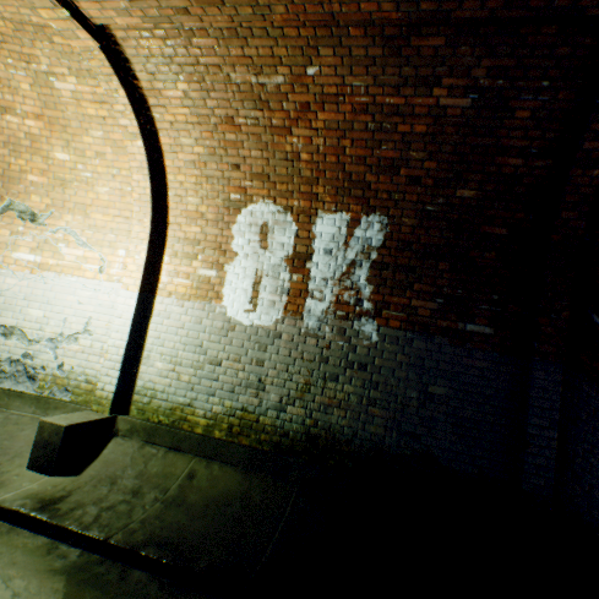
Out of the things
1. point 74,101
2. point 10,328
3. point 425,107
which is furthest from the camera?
point 10,328

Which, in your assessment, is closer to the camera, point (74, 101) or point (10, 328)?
point (74, 101)

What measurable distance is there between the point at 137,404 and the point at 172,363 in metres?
0.69

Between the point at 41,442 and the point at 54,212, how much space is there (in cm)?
311

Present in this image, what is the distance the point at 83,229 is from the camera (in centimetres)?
570

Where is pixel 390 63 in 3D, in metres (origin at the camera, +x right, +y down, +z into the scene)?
(0.86, -2.23, 3.52)

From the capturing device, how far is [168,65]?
4.23 m

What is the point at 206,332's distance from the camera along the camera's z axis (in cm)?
517

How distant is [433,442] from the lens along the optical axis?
4.29 m

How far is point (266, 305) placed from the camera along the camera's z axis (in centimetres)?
499

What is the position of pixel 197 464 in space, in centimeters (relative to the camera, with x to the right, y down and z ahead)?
(-114, 188, 469)

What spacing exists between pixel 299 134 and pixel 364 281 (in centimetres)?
186

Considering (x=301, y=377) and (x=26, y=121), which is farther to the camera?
(x=26, y=121)

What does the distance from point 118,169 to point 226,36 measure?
8.25 ft

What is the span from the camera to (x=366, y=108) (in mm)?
3938

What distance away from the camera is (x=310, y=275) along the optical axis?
4.85 metres

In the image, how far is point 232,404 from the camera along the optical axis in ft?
16.2

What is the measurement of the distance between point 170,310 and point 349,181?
2.87 metres

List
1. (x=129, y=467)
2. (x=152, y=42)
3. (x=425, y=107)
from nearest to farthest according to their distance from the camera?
(x=425, y=107)
(x=152, y=42)
(x=129, y=467)

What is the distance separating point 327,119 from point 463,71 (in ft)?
4.66

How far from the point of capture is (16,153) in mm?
5511

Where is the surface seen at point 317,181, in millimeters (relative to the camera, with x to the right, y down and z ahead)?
(231, -1413, 4605)

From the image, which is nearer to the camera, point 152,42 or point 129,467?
point 152,42
